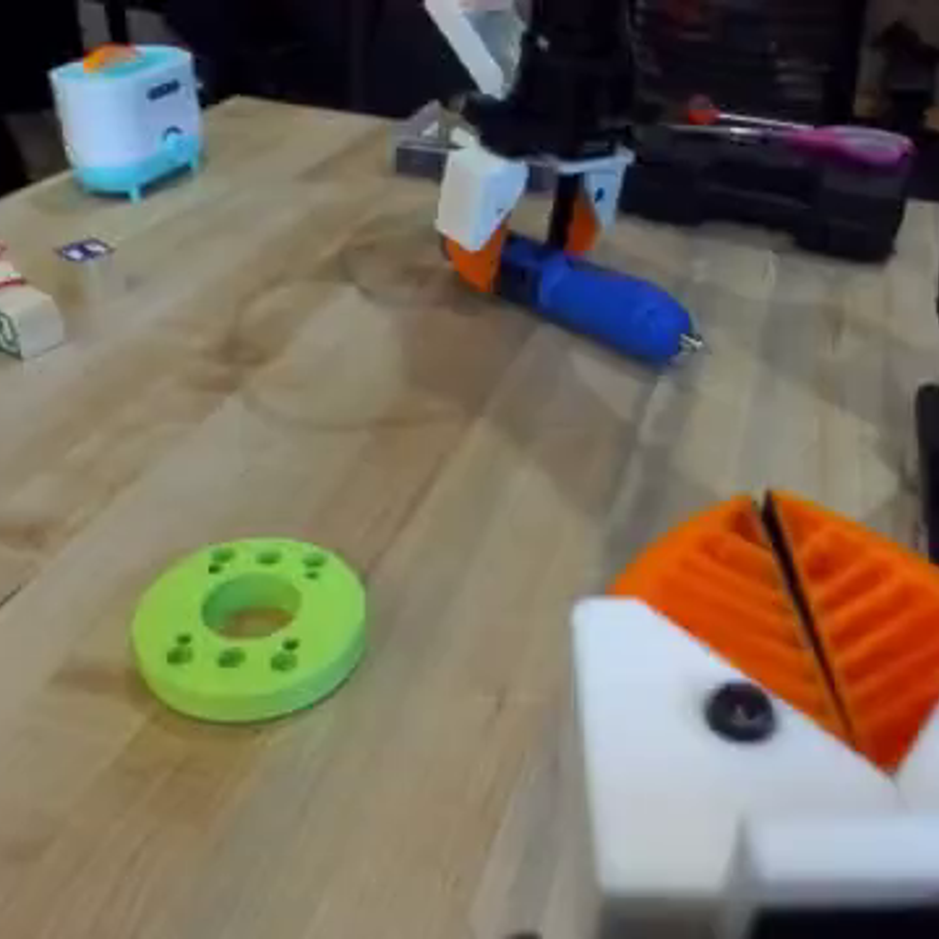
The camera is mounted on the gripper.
**Question:** Before I pick it up, is the green disc at 225,676 wider than 1 inch?
**Answer:** yes

